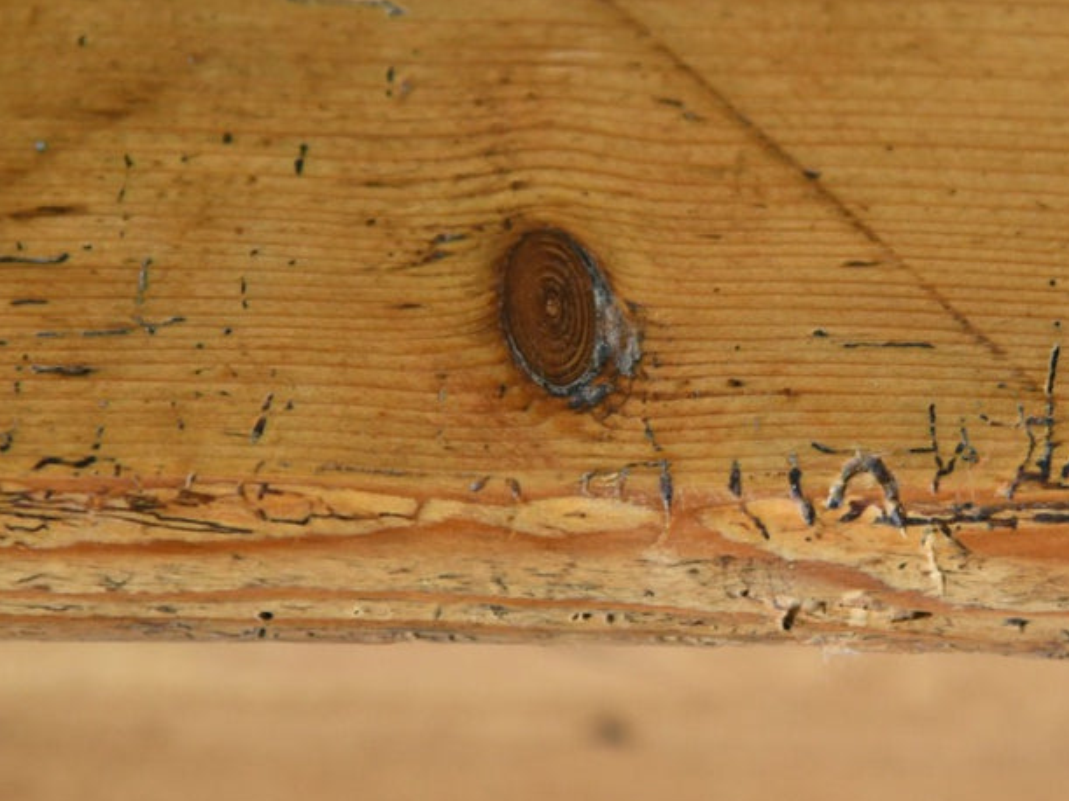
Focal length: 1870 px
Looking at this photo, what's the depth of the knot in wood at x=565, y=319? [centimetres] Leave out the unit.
21.8

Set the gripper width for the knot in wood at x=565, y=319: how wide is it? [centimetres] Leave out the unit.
1.4

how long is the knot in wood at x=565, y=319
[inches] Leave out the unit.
0.8

